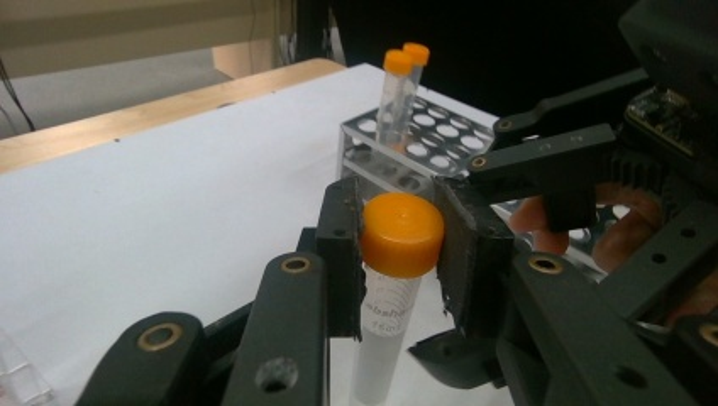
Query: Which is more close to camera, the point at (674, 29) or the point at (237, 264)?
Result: point at (674, 29)
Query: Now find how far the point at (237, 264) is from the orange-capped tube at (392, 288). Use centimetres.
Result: 19.6
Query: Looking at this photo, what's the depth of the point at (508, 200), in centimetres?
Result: 14.3
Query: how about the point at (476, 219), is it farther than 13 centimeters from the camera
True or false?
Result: False.
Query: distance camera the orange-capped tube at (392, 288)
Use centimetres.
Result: 9.6
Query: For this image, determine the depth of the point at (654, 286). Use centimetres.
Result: 9.0
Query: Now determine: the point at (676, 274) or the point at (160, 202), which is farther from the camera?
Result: point at (160, 202)
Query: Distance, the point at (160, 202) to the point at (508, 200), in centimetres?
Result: 27.8
